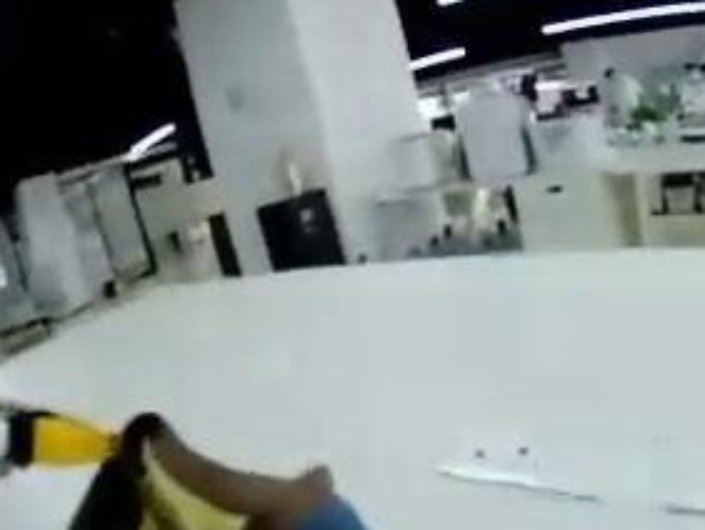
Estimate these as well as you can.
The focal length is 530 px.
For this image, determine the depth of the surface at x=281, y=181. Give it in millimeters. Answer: I'd say 3009 millimeters.
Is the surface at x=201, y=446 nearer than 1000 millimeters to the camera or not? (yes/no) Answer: Yes
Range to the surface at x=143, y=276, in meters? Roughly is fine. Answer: About 5.74 meters from the camera.
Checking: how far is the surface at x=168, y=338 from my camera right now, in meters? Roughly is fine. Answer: I'd estimate 1.03 meters.
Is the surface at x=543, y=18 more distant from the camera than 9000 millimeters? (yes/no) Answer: No
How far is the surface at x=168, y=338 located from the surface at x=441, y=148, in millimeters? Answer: Approximately 1970 millimeters.
